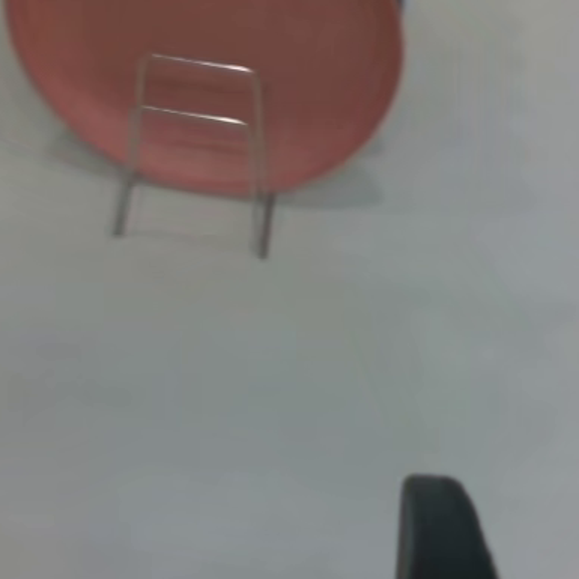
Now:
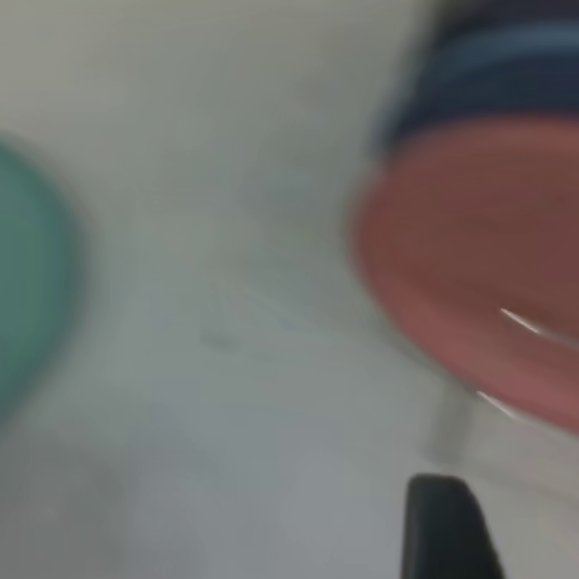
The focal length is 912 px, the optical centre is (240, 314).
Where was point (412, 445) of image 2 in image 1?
[96, 230]
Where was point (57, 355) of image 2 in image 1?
out of view
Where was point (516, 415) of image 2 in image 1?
[174, 195]
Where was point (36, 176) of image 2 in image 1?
out of view
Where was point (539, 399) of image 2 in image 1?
[187, 172]
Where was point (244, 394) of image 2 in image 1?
out of view
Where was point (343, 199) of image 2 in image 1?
[0, 65]
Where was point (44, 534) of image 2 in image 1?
out of view
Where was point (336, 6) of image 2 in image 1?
out of view
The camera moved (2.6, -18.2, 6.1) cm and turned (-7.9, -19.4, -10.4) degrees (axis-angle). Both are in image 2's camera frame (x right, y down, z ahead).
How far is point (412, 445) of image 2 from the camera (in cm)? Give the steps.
Same point in image 1: (96, 230)
Lens distortion: small
With the camera's turn undone = (96, 230) rotated by (7.9, 19.4, 10.4) degrees = (437, 102)
Disparity in y = 102 − 445 = -343 px
Pixels from centre = 102 − 314 = -212 px
Depth = (focal length × move down − pixels from centre × move ahead) ÷ disparity = (912 × (-18.2) − (-212) × 6.1) ÷ (-343) = (-16598.4 − (-1293.2)) ÷ (-343) = -15305.2 ÷ (-343) = 44.6 cm
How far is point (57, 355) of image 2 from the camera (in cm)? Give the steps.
Same point in image 1: out of view, so can't triangulate
Depth by eye ≈ 49.5 cm
